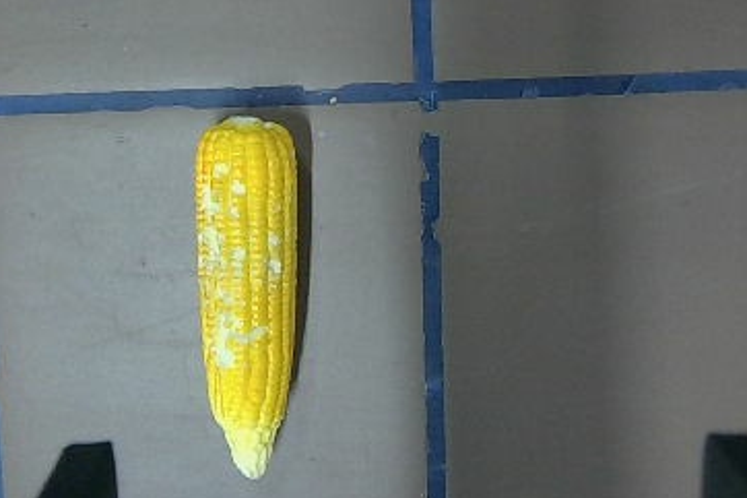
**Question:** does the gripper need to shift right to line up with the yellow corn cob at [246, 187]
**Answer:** no

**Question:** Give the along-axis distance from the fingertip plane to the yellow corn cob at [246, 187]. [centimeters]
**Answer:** 28.6

